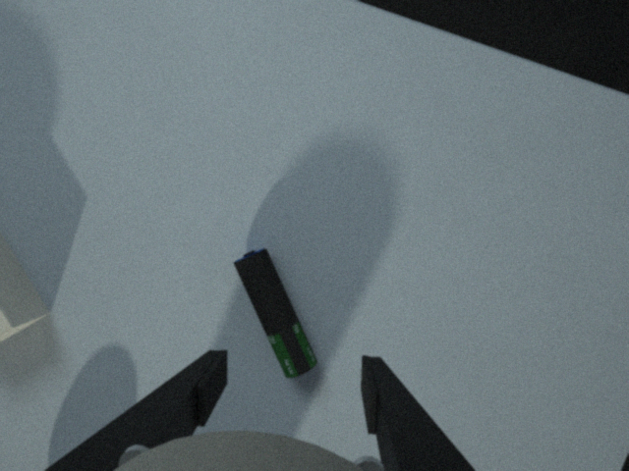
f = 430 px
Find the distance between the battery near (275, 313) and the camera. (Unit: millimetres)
213mm

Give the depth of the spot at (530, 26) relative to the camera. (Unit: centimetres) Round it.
111cm

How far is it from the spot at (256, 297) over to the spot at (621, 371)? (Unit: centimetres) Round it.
20cm

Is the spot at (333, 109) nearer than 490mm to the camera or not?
yes

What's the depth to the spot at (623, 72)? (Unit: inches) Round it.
44in

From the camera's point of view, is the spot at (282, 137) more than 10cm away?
yes

